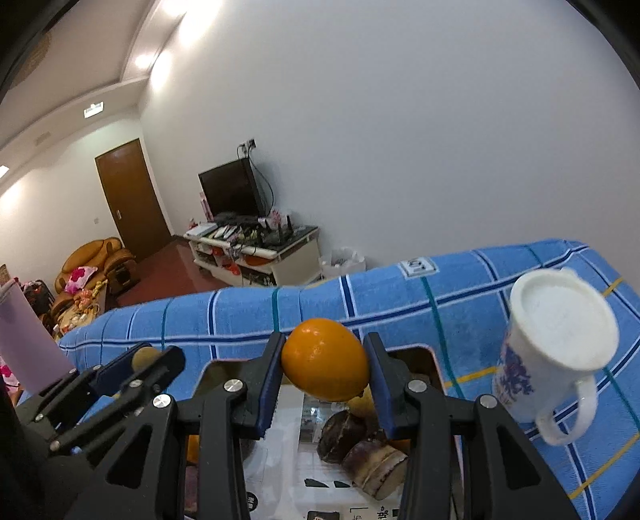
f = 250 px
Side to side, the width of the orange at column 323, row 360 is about 3.9 centimeters.
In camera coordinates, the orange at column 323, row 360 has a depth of 9.3 centimeters.
